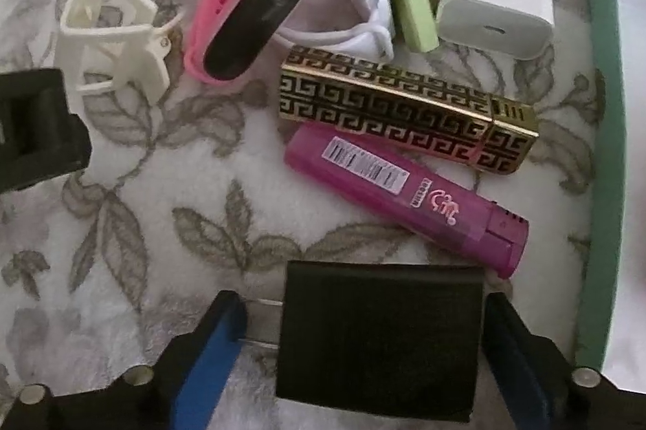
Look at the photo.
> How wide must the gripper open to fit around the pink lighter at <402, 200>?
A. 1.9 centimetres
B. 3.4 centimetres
A. 1.9 centimetres
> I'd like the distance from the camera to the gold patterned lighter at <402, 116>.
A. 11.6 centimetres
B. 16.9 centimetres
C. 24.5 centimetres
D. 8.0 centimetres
A. 11.6 centimetres
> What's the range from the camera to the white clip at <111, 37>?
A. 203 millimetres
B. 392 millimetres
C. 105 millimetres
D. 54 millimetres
C. 105 millimetres
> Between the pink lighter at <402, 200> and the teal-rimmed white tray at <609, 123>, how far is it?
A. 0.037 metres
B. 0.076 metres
B. 0.076 metres
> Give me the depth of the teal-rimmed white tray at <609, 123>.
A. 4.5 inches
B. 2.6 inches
A. 4.5 inches
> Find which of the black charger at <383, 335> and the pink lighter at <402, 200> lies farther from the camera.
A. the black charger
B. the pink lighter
B. the pink lighter
